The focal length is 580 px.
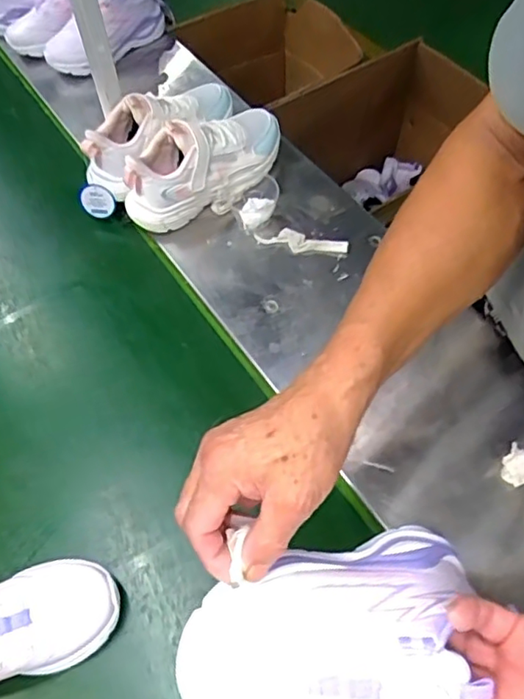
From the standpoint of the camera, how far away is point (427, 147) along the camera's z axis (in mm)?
1463

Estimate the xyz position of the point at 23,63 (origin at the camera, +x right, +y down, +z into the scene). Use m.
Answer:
(-0.414, -0.496, 0.962)

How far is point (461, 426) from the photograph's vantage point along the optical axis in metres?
0.66

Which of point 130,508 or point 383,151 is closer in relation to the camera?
point 130,508

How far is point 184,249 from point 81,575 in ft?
1.29

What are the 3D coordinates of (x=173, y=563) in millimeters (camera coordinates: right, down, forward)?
(-86, 205, 566)

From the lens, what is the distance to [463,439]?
0.66 meters

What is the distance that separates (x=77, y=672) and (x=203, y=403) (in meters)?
0.28

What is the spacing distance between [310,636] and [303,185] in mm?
553

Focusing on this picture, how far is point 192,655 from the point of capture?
1.195ft

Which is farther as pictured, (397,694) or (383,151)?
(383,151)

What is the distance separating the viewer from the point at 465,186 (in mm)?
382

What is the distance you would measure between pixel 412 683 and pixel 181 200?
55.1 cm

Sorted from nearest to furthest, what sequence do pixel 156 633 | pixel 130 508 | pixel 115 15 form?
pixel 156 633 → pixel 130 508 → pixel 115 15

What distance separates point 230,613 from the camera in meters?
0.37

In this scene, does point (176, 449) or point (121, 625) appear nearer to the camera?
point (121, 625)

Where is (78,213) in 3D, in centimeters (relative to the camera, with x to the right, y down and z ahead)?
(-26.0, -19.2, 79.9)

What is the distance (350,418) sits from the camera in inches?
13.95

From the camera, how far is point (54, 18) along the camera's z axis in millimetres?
921

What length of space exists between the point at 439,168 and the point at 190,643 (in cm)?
34.6

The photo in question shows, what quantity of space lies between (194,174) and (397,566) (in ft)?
1.60

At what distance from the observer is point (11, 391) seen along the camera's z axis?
25.85 inches

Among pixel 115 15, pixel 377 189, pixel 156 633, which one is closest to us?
pixel 156 633
